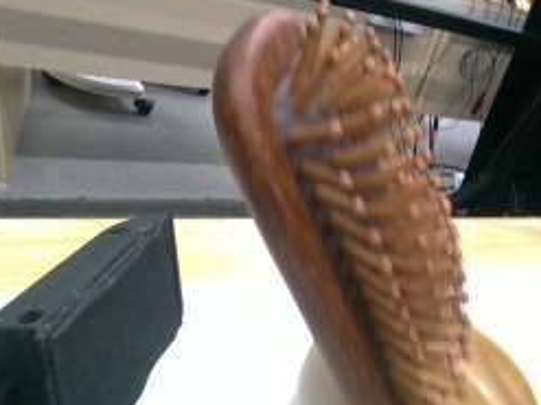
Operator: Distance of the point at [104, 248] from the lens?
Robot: 82mm
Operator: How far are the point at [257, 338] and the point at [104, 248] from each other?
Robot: 230mm
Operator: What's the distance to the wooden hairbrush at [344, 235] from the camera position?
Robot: 100mm
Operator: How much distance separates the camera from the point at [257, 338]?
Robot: 298mm
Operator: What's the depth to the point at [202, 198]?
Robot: 1483mm
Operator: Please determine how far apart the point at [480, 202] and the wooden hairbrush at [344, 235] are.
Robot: 1430mm
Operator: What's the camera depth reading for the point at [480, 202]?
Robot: 1383mm
